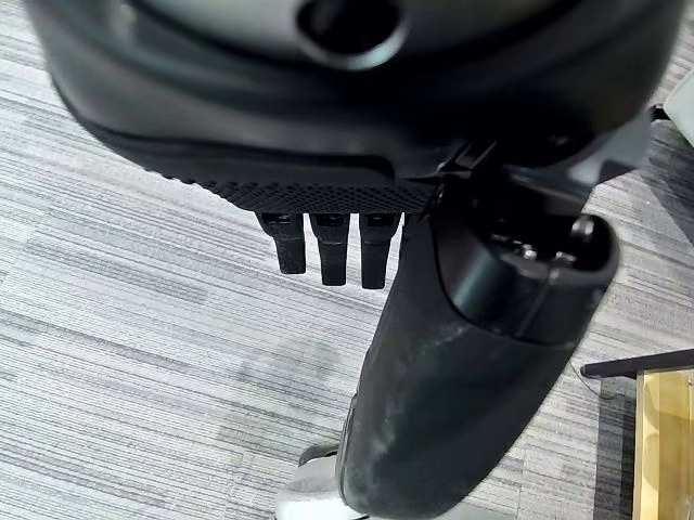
Compute the norm of the vector from pixel (618,441) to pixel (213,244). (in centimeters)
About 82.5 centimetres
Seen from the camera, which is farther off, pixel (618,441) or pixel (656,230)?
Pixel (656,230)
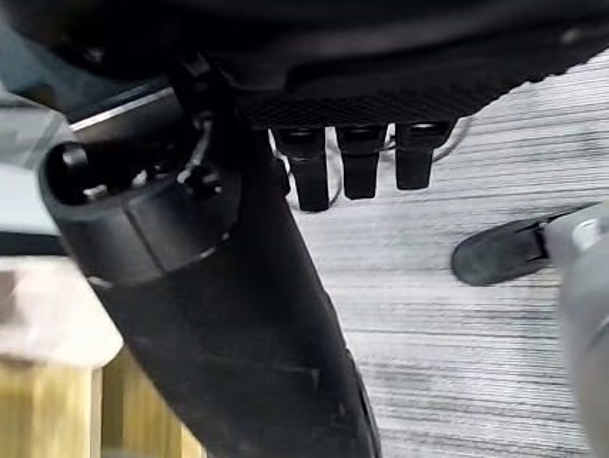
Compute the norm of the vector from pixel (355,423) to pixel (442,341). (in centimeters)
About 56.0 centimetres
Seen from the camera, which is farther off, pixel (398,375) or pixel (355,423)?
Pixel (398,375)
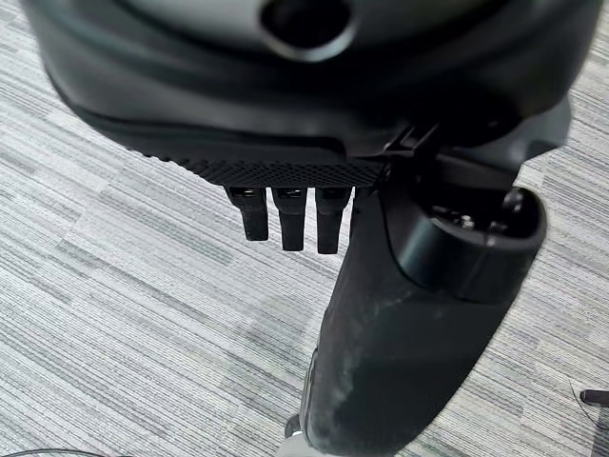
Compute the norm of the vector from pixel (503,442) to pixel (559,317). (in centimeters)
About 26.0 centimetres
Seen from the camera, which is farther off, pixel (349,341) or pixel (559,317)?
Pixel (559,317)
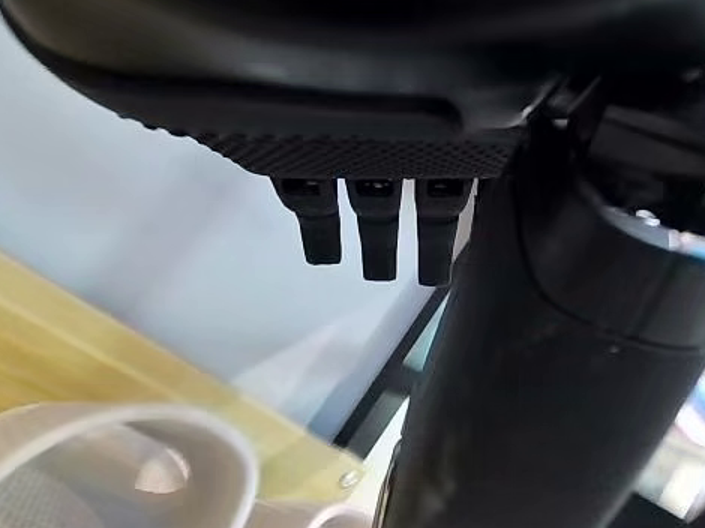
Compute the norm of the vector from pixel (585,206) to pixel (675,326). (in centimeters)
About 2.2 centimetres
